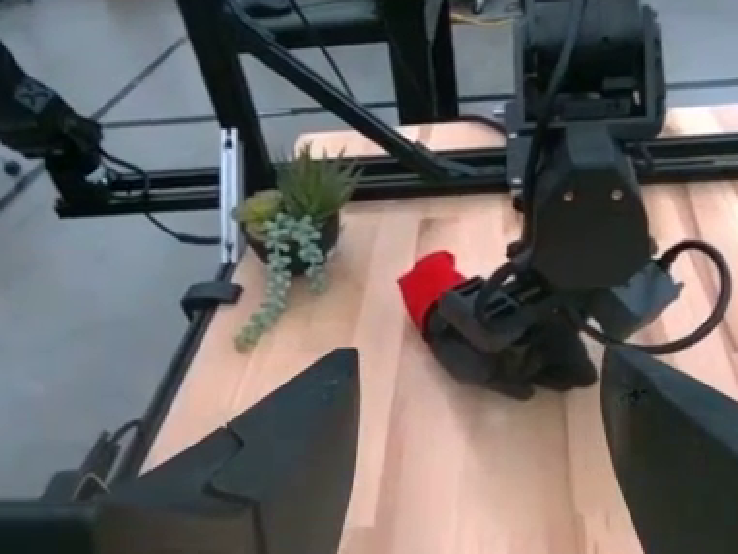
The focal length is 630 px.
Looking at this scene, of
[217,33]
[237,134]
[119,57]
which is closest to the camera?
[217,33]

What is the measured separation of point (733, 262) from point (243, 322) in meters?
0.477

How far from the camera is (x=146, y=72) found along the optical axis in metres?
3.828

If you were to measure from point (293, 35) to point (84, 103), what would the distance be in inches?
115.57

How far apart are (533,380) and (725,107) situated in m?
0.542

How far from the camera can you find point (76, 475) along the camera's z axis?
0.457 meters

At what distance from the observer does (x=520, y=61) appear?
352mm

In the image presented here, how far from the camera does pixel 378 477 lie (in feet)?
1.536

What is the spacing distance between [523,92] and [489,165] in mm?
395

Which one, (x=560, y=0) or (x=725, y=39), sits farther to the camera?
(x=725, y=39)

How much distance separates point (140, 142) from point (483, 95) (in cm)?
165.3

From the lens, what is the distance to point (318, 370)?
94 millimetres

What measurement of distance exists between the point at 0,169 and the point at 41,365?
151.8cm

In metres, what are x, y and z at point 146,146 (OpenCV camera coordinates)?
(-1.047, -0.621, 3.061)

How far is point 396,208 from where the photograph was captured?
73.7 cm

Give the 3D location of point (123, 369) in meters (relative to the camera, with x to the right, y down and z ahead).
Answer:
(-0.708, 0.267, 1.893)

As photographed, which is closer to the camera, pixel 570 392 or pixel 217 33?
pixel 570 392

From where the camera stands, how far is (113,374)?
188.0cm

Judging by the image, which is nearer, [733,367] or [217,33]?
[733,367]

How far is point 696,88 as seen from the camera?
2.643m

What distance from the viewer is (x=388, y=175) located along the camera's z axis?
77.0cm

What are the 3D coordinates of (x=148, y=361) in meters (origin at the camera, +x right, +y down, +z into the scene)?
(-0.640, 0.247, 1.902)

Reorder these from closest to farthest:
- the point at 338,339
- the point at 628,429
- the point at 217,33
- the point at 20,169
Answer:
1. the point at 628,429
2. the point at 338,339
3. the point at 217,33
4. the point at 20,169
